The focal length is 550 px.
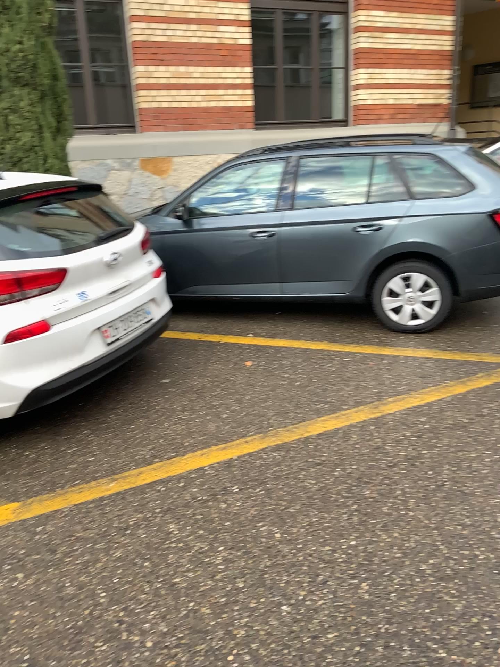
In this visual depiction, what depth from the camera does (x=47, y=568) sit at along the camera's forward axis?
217 cm

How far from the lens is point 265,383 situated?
3682 millimetres

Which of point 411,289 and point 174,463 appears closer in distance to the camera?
point 174,463

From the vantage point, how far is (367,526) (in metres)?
2.30

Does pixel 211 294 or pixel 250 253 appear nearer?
pixel 250 253

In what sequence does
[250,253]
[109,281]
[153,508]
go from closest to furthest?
[153,508], [109,281], [250,253]

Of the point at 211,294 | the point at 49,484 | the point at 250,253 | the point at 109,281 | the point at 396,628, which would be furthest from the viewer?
the point at 211,294

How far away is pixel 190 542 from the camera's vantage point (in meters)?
2.27

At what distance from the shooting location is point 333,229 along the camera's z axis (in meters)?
4.38

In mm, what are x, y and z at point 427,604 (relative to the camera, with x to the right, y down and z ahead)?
(613, 957, 1906)

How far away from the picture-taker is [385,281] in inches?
171

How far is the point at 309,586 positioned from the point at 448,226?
300cm

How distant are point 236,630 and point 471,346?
2.84 meters

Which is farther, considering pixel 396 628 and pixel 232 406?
pixel 232 406

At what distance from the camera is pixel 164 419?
10.8 feet

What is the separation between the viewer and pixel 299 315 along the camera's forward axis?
4848 millimetres

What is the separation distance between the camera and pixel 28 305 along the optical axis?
9.38 ft

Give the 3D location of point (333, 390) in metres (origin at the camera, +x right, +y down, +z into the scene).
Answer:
(0.54, 0.41, 3.52)

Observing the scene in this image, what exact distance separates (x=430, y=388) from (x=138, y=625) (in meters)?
2.26

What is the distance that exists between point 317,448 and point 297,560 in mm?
816

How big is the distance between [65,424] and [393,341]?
7.93 feet

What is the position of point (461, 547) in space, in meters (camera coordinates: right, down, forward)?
(0.82, 0.86, 2.15)

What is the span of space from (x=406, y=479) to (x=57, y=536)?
1.57m
